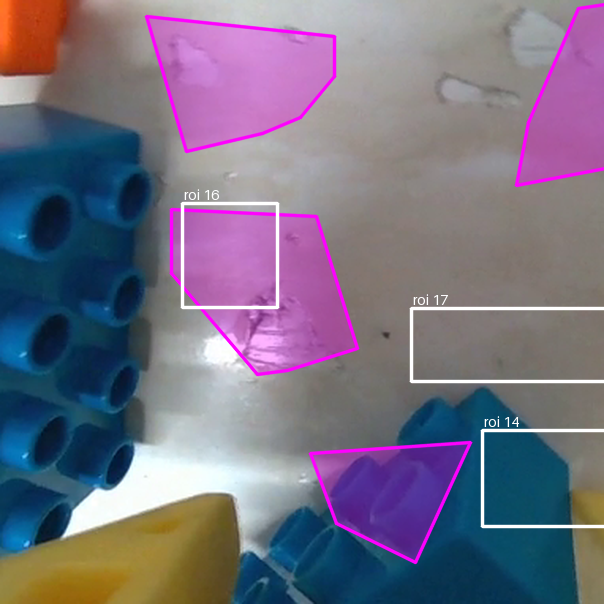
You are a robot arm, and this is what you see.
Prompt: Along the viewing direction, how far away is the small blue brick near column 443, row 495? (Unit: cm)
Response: Approximately 7.8 centimetres

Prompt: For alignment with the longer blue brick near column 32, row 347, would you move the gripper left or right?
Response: Left

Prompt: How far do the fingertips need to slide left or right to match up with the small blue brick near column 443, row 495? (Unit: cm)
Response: Right 0.5 centimetres

